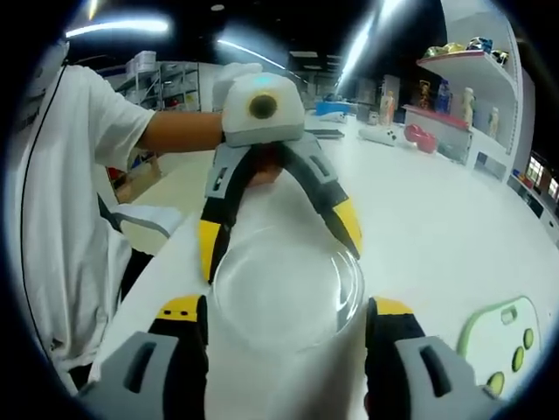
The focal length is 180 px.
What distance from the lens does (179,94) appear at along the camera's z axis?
3.220 meters

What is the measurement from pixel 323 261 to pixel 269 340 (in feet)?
0.259

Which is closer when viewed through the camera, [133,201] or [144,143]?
[144,143]

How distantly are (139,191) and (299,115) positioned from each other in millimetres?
2569

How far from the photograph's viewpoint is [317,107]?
0.965 m

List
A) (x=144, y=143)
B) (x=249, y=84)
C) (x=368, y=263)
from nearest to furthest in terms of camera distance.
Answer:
(x=249, y=84), (x=368, y=263), (x=144, y=143)

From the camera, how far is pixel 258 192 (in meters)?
0.238

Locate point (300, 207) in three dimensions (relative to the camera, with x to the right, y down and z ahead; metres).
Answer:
(0.012, -0.003, 0.210)

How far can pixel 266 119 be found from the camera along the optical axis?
0.463 ft

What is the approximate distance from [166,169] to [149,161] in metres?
0.379

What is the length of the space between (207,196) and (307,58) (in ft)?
22.041

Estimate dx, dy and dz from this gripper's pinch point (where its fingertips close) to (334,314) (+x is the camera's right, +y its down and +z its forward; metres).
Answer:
(0.019, 0.015, -0.019)

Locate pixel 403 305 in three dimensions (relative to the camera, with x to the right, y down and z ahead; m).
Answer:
(0.064, 0.054, 0.079)

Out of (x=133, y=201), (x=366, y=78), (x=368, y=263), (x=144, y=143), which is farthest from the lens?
(x=366, y=78)

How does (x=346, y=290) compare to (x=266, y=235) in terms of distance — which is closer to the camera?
(x=346, y=290)

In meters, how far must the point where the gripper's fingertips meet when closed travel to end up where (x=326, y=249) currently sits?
0.043

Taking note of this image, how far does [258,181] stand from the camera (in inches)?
8.13

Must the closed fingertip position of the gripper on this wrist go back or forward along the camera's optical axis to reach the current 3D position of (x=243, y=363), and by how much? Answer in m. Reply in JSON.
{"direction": "back", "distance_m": 0.048}

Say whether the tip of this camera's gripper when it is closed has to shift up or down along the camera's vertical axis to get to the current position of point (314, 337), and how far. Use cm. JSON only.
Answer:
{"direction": "down", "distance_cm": 2.5}

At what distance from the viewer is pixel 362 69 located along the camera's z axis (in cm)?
438.9

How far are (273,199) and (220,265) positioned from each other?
0.358 feet

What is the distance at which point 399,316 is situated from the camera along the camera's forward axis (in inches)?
2.79

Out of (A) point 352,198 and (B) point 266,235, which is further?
(A) point 352,198

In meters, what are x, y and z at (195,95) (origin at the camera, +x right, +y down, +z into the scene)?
(-2.299, -2.807, 3.430)

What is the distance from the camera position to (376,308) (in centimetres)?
8.4

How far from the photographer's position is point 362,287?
0.126 meters

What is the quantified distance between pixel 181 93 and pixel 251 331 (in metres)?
4.997
